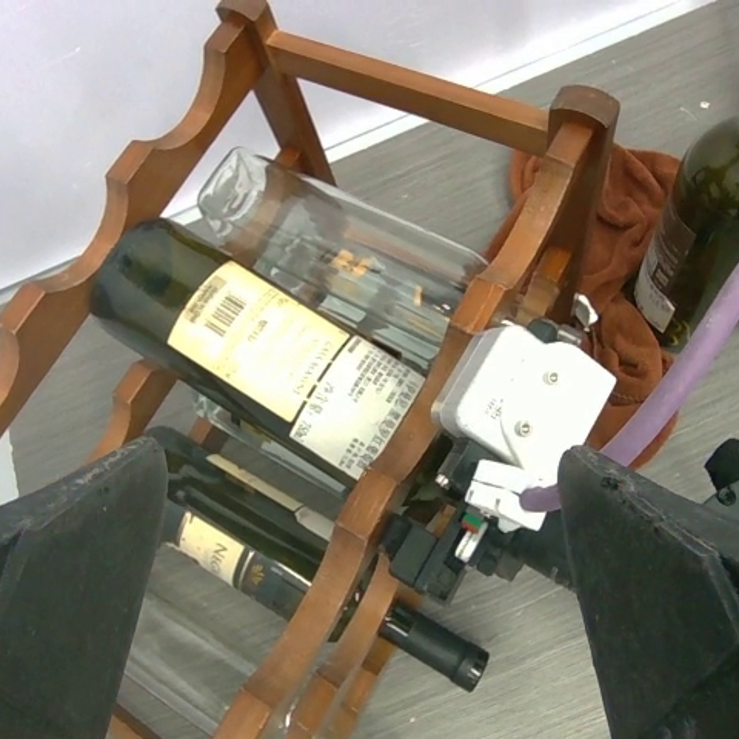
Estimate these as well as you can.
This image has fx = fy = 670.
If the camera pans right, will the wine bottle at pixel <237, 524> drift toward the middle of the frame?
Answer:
no
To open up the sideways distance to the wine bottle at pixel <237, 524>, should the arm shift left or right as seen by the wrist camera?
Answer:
right
